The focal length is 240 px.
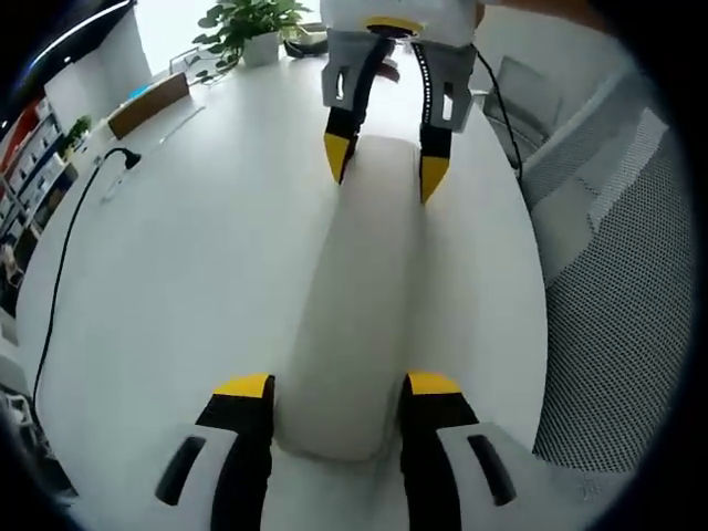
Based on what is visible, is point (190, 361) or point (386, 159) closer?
point (190, 361)

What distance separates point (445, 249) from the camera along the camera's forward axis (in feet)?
0.536

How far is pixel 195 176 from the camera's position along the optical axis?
21.8 centimetres

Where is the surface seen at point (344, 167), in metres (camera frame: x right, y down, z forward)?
(-0.001, -0.081, 0.177)

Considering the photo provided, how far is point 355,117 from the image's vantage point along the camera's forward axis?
141mm

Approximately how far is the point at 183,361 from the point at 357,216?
15.1cm

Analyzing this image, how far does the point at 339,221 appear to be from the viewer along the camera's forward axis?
0.129 metres

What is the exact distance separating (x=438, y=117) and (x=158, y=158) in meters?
0.398

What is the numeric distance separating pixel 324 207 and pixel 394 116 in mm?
201

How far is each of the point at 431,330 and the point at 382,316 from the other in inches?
2.00

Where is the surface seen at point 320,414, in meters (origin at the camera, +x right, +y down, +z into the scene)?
(-0.010, 0.060, 0.082)

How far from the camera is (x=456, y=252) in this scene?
0.162 m

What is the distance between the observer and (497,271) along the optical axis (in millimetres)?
154

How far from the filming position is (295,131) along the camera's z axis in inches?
9.85

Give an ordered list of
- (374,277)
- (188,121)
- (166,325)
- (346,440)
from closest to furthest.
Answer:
(346,440) → (374,277) → (166,325) → (188,121)

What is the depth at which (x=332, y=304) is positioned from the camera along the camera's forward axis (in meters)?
0.107

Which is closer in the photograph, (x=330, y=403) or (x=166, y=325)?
(x=330, y=403)

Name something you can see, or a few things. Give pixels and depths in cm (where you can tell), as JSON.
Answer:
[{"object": "black cable", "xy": [61, 266]}, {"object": "table", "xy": [166, 288], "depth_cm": 14.9}, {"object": "potted plant", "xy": [249, 28]}, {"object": "long white case", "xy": [360, 310], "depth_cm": 10.5}, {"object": "white desk", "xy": [199, 288], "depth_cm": 15.0}, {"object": "mesh chair", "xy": [621, 332]}]
